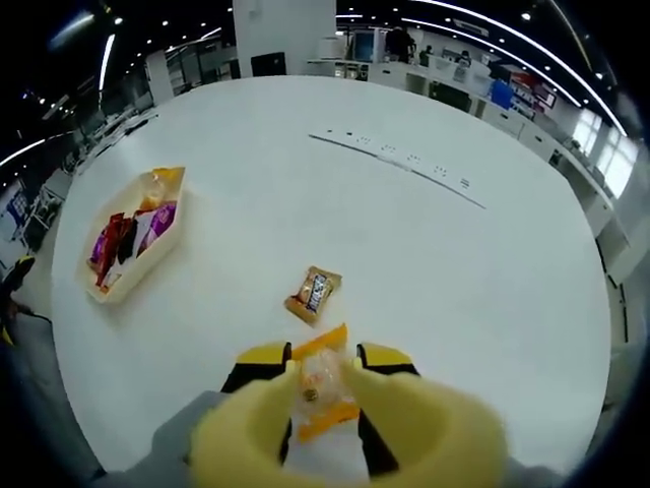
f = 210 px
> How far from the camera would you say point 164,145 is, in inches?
14.5 in.
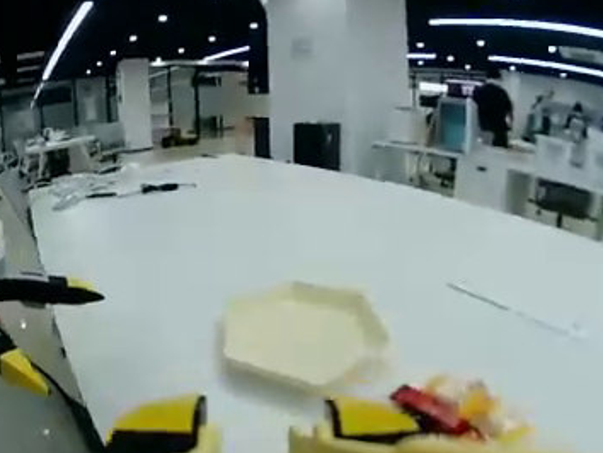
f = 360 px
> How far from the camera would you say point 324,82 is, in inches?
119.4 in.
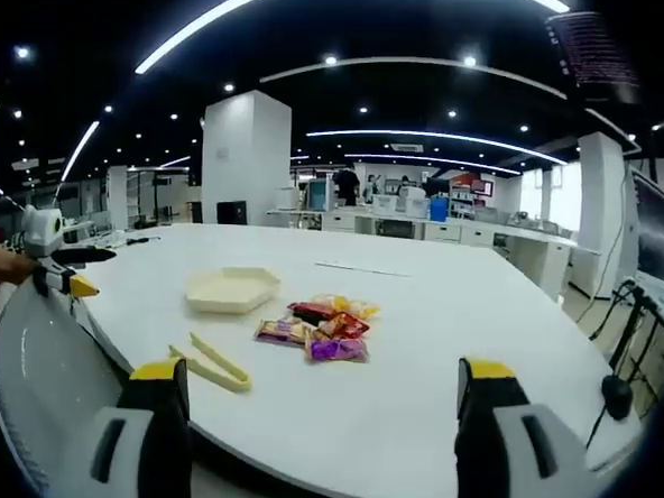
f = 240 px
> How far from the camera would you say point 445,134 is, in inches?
166.1 in.
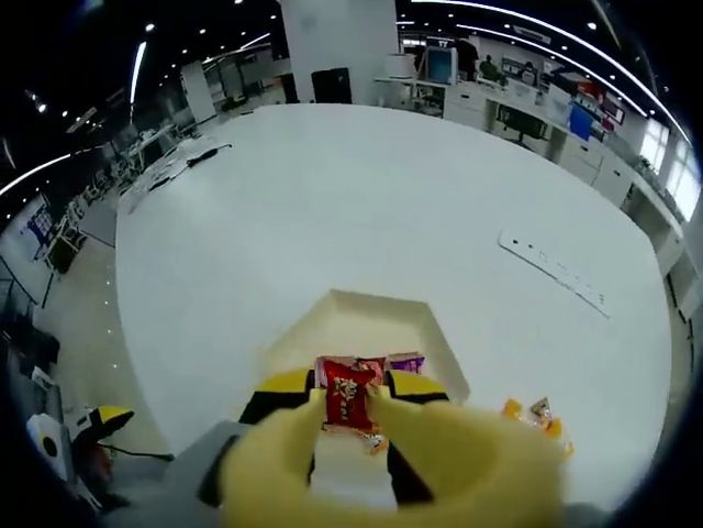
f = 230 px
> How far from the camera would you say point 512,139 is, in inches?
81.1 in.
